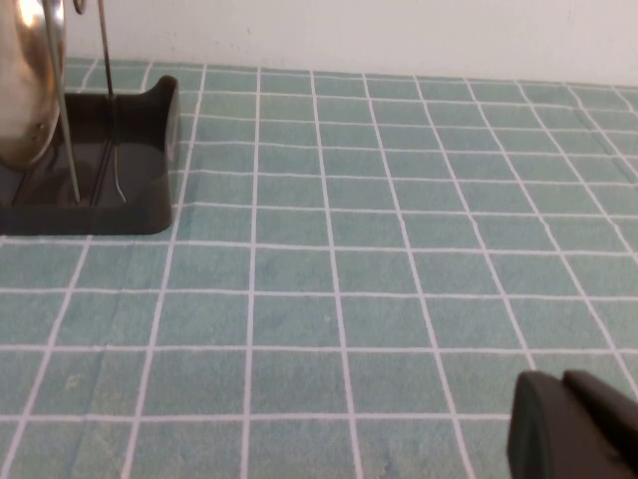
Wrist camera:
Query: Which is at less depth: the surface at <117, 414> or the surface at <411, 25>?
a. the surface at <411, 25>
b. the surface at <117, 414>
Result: b
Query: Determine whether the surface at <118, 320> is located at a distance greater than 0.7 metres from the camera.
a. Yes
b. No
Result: b
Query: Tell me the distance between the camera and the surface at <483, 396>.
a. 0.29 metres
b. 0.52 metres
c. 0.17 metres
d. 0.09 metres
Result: a
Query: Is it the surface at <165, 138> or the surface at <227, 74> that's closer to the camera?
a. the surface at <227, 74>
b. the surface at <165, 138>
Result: b
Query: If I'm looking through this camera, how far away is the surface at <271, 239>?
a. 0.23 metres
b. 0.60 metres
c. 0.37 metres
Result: c
